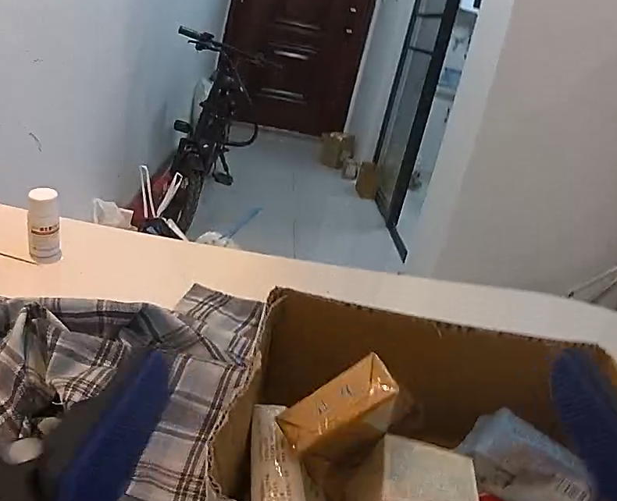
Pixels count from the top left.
Between the spot at 94,245 and the spot at 397,219, the one that comes first in depth is the spot at 94,245.
The camera sees the spot at 175,5 at a depth of 2.03 meters.
From the camera's viewpoint, the farther of the spot at 203,36 and the spot at 422,192 is the spot at 422,192.
From the viewpoint of this photo, the spot at 586,202 is 1.60 meters away.
The 3D distance between the spot at 586,202 and the spot at 422,192 comes to 1.09 meters.
Seen from the camera, the spot at 142,147 lies at a depth of 2.13 meters.
distance from the spot at 175,5 to the spot at 397,219 is roughly 1.66 meters
